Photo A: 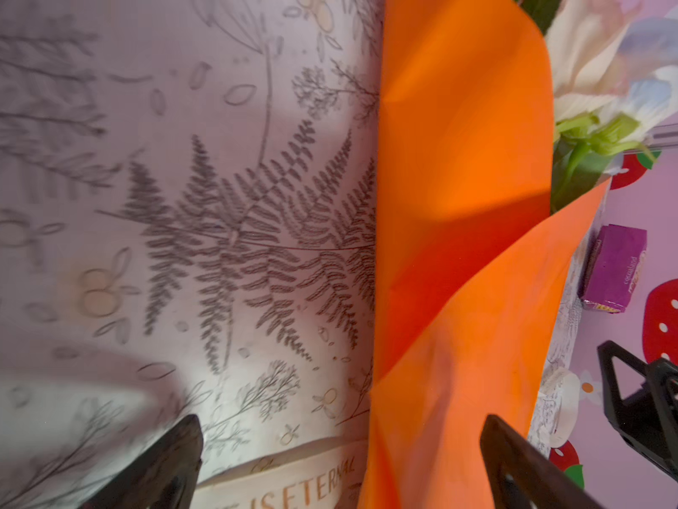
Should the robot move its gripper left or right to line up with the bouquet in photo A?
Right.
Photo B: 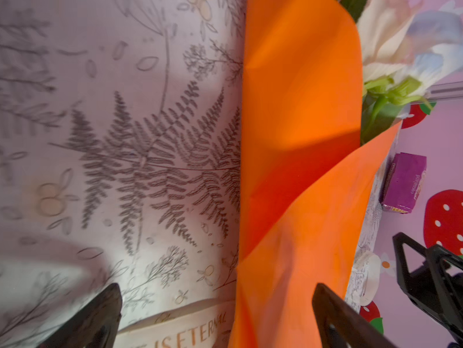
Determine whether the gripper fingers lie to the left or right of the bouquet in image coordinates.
Left.
